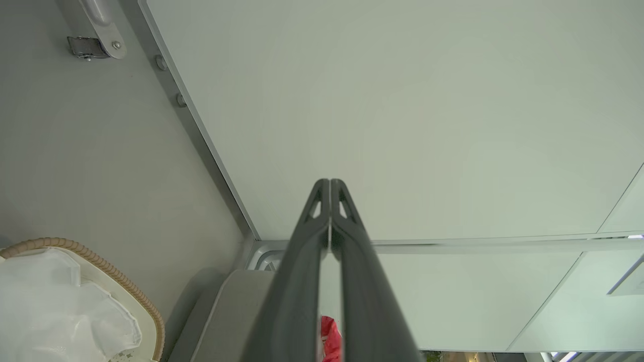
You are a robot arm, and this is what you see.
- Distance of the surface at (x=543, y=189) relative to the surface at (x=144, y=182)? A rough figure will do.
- That's roughly 100cm.
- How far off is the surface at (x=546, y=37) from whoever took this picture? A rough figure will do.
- Around 43cm.
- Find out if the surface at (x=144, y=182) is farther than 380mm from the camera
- Yes.
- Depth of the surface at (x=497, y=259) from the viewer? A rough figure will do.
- 82cm or so.
